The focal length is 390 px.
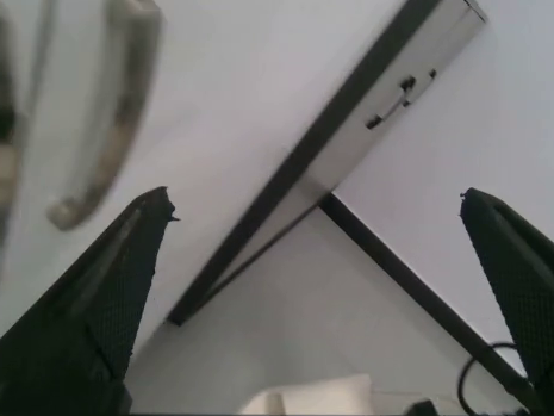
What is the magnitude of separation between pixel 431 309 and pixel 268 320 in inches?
23.63

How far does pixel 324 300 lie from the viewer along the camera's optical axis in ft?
3.582

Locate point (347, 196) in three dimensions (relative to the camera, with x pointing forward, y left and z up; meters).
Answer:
(1.374, -0.245, 0.041)

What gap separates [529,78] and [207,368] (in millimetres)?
1085

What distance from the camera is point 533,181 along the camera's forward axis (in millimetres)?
1075

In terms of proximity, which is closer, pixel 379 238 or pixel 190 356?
pixel 190 356

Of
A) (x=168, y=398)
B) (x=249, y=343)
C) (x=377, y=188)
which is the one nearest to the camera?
(x=168, y=398)

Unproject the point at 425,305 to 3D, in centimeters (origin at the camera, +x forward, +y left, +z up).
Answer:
(125.5, -48.4, -32.0)

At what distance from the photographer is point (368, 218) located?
4.440 ft

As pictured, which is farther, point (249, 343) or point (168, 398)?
point (249, 343)

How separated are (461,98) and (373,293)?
64.6 cm

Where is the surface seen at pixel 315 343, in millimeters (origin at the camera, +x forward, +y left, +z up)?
(979, -94, -345)

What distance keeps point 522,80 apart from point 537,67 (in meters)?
0.045

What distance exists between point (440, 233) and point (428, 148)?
265 millimetres

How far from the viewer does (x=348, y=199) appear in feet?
4.513

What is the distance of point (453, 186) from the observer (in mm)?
1186

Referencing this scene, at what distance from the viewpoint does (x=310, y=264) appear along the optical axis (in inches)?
45.32

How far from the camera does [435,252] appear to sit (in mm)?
1210

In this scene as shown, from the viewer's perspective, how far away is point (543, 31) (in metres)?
0.944

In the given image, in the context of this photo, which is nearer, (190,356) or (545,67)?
(190,356)

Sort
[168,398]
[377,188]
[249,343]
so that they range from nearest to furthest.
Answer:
[168,398] → [249,343] → [377,188]

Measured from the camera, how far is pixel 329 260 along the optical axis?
47.89 inches

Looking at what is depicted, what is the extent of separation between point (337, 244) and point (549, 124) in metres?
0.688
